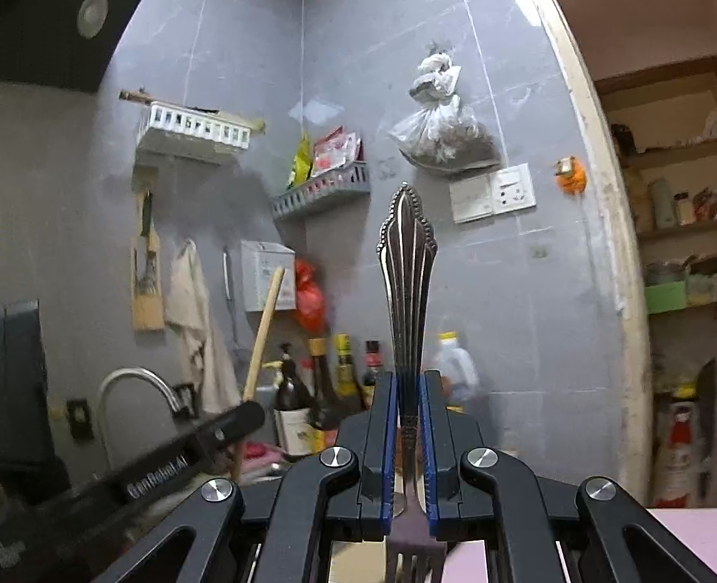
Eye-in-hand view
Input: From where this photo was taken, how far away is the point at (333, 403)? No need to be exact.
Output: around 74 centimeters
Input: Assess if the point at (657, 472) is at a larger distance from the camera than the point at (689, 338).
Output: nope
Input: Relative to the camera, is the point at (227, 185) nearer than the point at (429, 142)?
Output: nope
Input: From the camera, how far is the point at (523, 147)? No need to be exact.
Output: around 65 centimeters
